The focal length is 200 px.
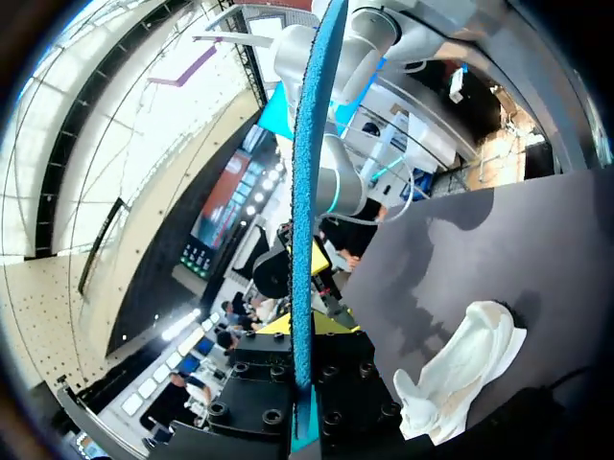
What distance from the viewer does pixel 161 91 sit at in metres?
2.668

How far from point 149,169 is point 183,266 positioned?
10.406 ft

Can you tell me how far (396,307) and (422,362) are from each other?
217 mm

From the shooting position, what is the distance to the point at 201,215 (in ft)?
18.929

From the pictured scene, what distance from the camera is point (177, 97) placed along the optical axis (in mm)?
3187

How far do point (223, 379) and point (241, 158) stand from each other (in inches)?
255.62

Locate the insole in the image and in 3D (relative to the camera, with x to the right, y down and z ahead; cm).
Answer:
[304, 240], at (0.0, 0.2, 6.4)

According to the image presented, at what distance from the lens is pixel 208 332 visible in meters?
5.292

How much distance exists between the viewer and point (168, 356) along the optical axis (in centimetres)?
418.6

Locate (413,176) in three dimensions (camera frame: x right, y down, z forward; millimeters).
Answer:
(1436, -766, 2331)

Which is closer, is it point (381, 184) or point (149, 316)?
point (381, 184)

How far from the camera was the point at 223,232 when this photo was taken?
5.912 meters

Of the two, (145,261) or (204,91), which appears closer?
(204,91)

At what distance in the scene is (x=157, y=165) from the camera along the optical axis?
426.6 centimetres

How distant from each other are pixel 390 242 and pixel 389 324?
373mm

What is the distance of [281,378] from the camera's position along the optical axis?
0.201 feet

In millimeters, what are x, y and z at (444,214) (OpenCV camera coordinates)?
(411, -61, 494)

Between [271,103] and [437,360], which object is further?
[271,103]
